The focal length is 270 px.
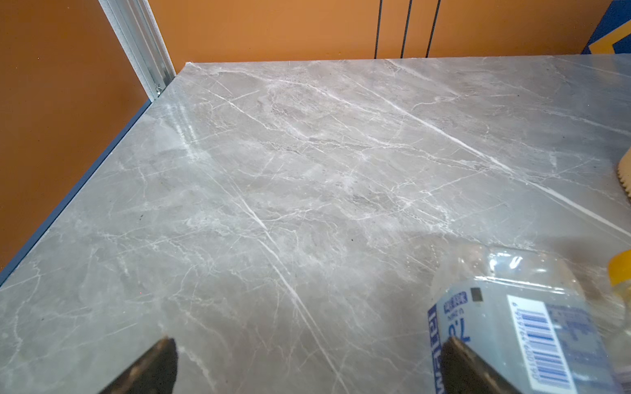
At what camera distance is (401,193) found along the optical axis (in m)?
0.233

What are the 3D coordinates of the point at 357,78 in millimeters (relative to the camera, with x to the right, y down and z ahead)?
(54, -145, 362)

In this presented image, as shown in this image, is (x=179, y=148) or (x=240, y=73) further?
(x=240, y=73)

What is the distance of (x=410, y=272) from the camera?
0.188 m

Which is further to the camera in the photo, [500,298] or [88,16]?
[88,16]

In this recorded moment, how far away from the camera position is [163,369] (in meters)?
0.085

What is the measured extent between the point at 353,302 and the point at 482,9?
15.26 inches

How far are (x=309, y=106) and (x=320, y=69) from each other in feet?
0.288

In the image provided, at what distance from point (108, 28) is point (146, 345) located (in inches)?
15.52

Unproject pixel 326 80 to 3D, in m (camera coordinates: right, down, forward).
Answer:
(0.013, -0.143, 0.363)

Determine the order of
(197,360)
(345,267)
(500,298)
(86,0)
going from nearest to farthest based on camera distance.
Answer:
(500,298), (197,360), (345,267), (86,0)

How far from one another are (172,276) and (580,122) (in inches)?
15.55

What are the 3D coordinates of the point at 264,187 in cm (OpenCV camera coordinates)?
(-4.7, -0.8, 24.6)

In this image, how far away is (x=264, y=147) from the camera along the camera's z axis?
0.282 meters

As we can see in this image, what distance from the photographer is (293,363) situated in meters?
0.156

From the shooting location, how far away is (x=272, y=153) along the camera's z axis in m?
0.275

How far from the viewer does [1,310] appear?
0.605 ft

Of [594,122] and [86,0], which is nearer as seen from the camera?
[594,122]

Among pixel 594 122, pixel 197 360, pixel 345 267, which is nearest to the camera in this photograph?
pixel 197 360

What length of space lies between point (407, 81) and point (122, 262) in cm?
35.1

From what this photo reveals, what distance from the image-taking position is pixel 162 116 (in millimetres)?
330

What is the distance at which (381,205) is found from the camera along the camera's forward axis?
22.6 centimetres

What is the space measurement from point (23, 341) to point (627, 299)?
1.158 ft
